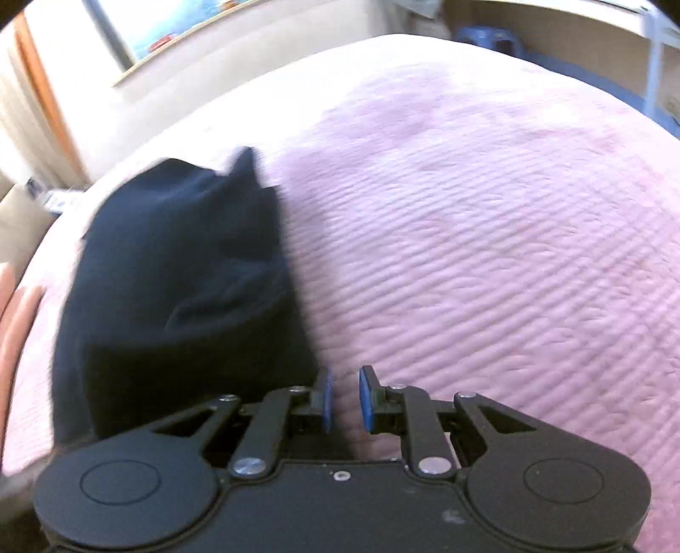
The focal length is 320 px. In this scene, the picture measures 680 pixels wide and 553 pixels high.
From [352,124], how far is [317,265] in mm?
276

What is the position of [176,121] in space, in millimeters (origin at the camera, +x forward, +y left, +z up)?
(1483, 1032, 1060)

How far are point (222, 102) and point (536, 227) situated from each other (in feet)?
3.450

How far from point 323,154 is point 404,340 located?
0.288 m

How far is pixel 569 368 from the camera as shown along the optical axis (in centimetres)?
15.2

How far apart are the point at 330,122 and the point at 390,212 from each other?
27.3 centimetres

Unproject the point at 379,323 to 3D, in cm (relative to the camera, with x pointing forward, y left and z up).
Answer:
(21.4, -2.2, -1.8)

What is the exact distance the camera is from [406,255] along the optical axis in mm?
241

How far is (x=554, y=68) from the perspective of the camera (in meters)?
1.045

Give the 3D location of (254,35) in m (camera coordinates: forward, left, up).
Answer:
(1.276, 0.525, 1.492)

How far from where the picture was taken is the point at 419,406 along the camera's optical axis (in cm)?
8.3

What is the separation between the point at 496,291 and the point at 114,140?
218.7 cm

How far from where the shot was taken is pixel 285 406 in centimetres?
8.5

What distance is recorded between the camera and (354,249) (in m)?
0.262

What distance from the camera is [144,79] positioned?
1.224 metres

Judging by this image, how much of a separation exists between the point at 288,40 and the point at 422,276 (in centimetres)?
189.1

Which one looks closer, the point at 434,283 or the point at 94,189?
the point at 434,283

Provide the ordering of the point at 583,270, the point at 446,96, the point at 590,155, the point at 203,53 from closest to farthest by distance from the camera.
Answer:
1. the point at 583,270
2. the point at 590,155
3. the point at 446,96
4. the point at 203,53

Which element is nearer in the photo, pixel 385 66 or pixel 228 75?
pixel 385 66

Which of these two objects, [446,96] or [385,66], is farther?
[385,66]

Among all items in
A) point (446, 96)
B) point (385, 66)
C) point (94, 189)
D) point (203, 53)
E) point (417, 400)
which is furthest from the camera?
point (203, 53)

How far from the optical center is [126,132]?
1.391 meters

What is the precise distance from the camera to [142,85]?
1.243m
